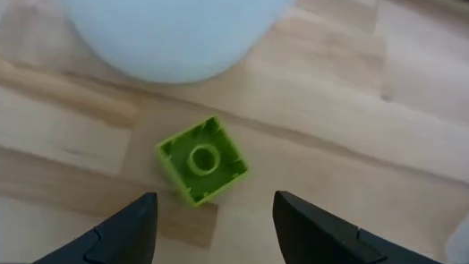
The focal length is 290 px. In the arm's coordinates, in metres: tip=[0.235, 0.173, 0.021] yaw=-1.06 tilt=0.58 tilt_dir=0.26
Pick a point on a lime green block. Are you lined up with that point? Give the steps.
Lime green block: at (202, 162)
Where the gripper would land: (206, 204)
Offset right in the picture ≈ -0.001 m
Offset up in the picture ≈ 0.020 m
Picture right, in the arm's axes = (cos(yaw), sin(yaw)) = (cos(-1.06), sin(-1.06)) = (0.489, -0.872)
Picture up, in the arm's axes = (-sin(yaw), cos(yaw)) = (0.872, 0.489)
Move = offset right * picture right + offset up * picture up = -0.001 * (0.489, -0.872) + 0.020 * (0.872, 0.489) = (0.017, 0.011) m
New position = tip + move = (0.235, 0.173) + (0.017, 0.011) = (0.252, 0.184) m
Length of the move = sqrt(0.017^2 + 0.011^2) = 0.02025 m
Lined up (within 0.02 m)? 0.02025 >= 0.02, so no
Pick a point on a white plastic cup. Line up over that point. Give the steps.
White plastic cup: at (170, 34)
Where the gripper would land: (206, 204)
Offset right in the picture ≈ -0.020 m
Offset up in the picture ≈ 0.063 m
Picture right, in the arm's axes = (cos(yaw), sin(yaw)) = (cos(-1.06), sin(-1.06)) = (0.489, -0.872)
Picture up, in the arm's axes = (-sin(yaw), cos(yaw)) = (0.872, 0.489)
Move = offset right * picture right + offset up * picture up = -0.020 * (0.489, -0.872) + 0.063 * (0.872, 0.489) = (0.045, 0.048) m
New position = tip + move = (0.235, 0.173) + (0.045, 0.048) = (0.280, 0.221) m
Length of the move = sqrt(0.045^2 + 0.048^2) = 0.066 m
Lined up before moving (within 0.02 m)? 0.066 >= 0.02, so no
